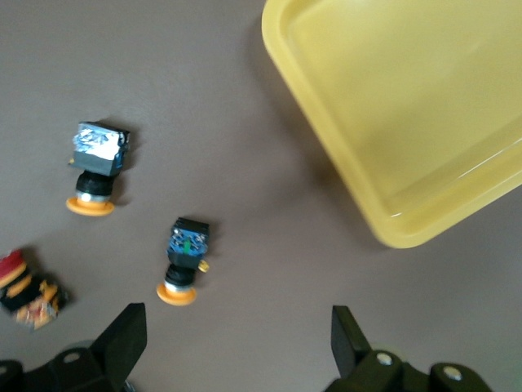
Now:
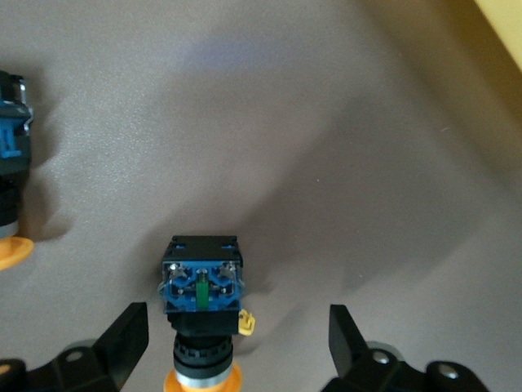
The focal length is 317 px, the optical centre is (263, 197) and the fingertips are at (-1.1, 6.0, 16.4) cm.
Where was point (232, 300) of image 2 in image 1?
[199, 253]
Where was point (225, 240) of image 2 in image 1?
[203, 225]
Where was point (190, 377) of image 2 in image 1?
[171, 284]
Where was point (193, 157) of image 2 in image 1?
[197, 182]
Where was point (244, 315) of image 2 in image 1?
[204, 263]
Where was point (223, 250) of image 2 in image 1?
[201, 229]
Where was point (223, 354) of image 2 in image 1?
[189, 278]
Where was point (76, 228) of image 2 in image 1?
[133, 202]
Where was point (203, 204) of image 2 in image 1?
[196, 205]
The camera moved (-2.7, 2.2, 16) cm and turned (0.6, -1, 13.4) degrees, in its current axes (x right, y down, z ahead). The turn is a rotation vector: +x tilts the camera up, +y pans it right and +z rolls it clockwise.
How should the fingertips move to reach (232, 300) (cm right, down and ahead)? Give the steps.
Match in image 1: (199, 253)
Lens distortion: small
Without the rotation = (199, 253) rotated by (-0.6, 1, -13.4) degrees = (220, 269)
Shift in y = 269 - 300 = -31 px
Pixels from centre = 269 - 197 = 72 px
Depth = (focal length * move down - pixels from centre * move ahead) / shift = (317 * 2.2 - 72 * 16) / (-31) = (697.4 - 1152) / (-31) = -454.6 / (-31) = 14.7 cm
Right of the camera = (x - centre x) * depth / focal length = (232 - 263) * 14.7 / 317 = -1.4 cm
Down from the camera = (y - centre y) * depth / focal length = (300 - 197) * 14.7 / 317 = 4.8 cm
Offset = (right, down, depth) - fingertips = (-1.4, 4.8, 14.7) - (-1.1, 6.0, 16.4) = (-0.3, -1.2, -1.7) cm
Would closing now pinch that exact spot? maybe
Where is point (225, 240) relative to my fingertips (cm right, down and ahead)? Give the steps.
Match in image 1: (203, 225)
Lens distortion: small
Without the rotation = (203, 225) rotated by (-0.6, 1, -13.4) degrees = (217, 241)
Shift in x = 217 - 225 = -8 px, too small to triangulate
Estimated depth: about 15.4 cm
Right of the camera = (x - centre x) * depth / focal length = (225 - 263) * 15.4 / 317 = -1.8 cm
Down from the camera = (y - centre y) * depth / focal length = (240 - 197) * 15.4 / 317 = 2.1 cm
Offset = (right, down, depth) - fingertips = (-1.8, 2.1, 15.4) - (-1.1, 6.0, 16.4) = (-0.7, -3.9, -1.0) cm
Would closing now pinch that exact spot? no
